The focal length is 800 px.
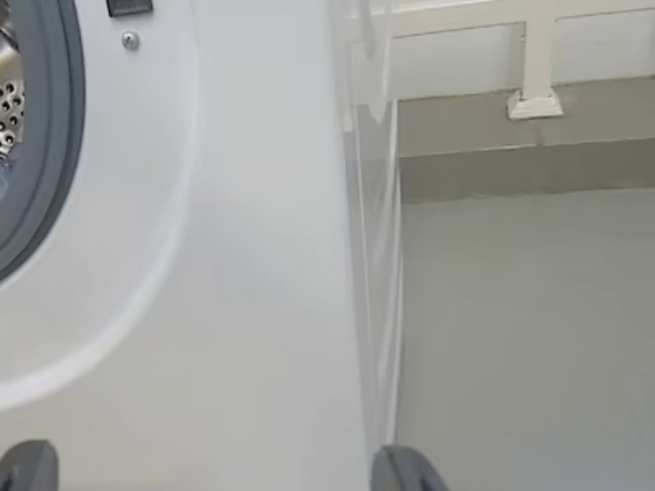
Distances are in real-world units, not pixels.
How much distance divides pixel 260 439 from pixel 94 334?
11.9 centimetres

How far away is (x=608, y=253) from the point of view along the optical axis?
1.026m

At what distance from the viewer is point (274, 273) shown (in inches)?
16.31

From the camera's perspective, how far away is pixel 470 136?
1135 millimetres

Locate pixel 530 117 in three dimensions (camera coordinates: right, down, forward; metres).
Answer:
(0.271, -0.171, 1.162)

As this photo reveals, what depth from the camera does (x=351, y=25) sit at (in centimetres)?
39.6

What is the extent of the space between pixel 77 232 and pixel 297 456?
0.186m

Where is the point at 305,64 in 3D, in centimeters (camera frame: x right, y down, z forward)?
(-1.1, -8.0, 36.5)

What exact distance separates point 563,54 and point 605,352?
557 mm

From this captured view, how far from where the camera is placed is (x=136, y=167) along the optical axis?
1.354 feet

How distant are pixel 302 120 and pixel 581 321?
24.11 inches

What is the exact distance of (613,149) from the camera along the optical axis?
1144 millimetres

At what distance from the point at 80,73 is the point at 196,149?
7.2 cm

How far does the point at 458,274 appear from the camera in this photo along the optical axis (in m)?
1.013

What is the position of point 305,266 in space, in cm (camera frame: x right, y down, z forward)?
(-1.2, 1.1, 41.1)

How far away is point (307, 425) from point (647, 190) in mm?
843

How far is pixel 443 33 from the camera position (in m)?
1.173

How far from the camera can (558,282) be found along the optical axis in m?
0.975
